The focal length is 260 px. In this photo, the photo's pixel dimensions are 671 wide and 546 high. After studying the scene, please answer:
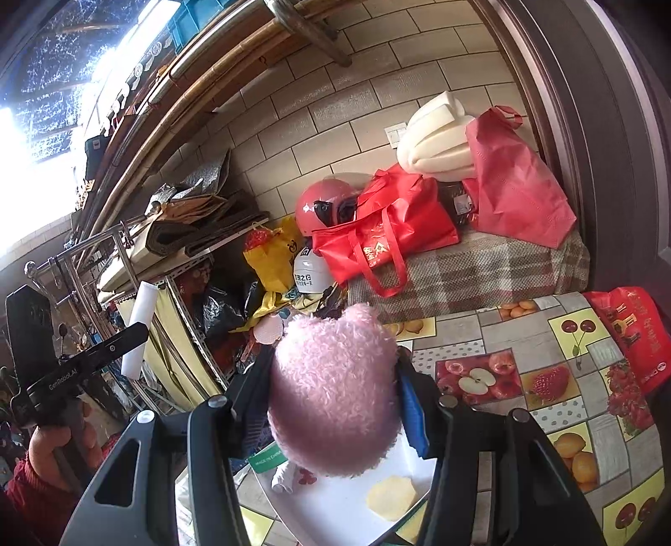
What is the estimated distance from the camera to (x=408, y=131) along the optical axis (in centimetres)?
61.9

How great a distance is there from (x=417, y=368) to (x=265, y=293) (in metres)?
0.731

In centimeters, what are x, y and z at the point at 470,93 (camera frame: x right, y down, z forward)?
(48.6, -67.4, 62.7)

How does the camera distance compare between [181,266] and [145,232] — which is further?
[181,266]

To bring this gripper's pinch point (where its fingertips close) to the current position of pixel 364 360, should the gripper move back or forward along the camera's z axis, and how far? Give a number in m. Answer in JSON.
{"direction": "back", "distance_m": 0.030}

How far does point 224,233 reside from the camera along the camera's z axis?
90.6 cm

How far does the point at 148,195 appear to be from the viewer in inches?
55.74

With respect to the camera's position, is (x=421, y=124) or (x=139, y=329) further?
(x=421, y=124)

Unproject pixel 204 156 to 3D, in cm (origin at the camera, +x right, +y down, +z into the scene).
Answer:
(-67.4, -67.1, 112.3)

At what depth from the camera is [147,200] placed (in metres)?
1.441

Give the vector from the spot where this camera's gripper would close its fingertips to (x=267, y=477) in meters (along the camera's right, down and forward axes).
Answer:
(-0.111, 0.287, 0.207)

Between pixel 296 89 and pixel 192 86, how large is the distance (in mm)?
453

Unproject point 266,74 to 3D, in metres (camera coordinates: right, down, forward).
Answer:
(-0.292, -0.913, 0.827)

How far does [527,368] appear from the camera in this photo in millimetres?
346

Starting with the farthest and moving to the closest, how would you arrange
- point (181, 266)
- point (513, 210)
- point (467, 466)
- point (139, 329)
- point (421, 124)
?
point (181, 266) > point (421, 124) > point (513, 210) > point (139, 329) > point (467, 466)

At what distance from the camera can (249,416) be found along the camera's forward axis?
0.244ft

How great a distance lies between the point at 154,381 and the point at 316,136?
2.274 m

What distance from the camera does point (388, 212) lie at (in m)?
0.633

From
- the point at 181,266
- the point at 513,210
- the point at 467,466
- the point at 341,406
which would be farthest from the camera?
the point at 181,266

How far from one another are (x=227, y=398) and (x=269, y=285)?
37.58 inches

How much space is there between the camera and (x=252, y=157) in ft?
3.422

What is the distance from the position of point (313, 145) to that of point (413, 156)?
484 mm

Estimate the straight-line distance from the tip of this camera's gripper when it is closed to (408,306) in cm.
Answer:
64.6

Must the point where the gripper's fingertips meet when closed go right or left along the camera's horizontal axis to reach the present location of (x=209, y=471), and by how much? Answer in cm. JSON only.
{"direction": "left", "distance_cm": 3.2}

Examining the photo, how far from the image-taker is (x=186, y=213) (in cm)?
84.1

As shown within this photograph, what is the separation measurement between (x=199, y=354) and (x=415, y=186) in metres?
1.133
